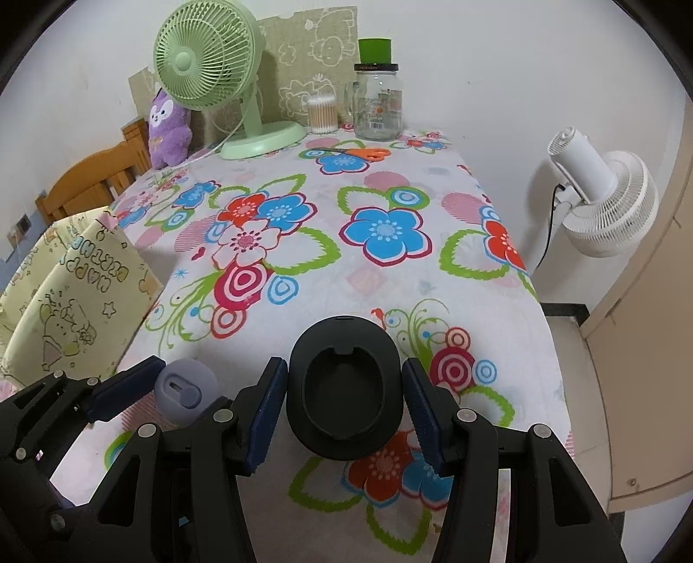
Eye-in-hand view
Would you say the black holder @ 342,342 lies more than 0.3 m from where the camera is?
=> No
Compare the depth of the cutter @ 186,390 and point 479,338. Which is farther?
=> Point 479,338 is the farther one.
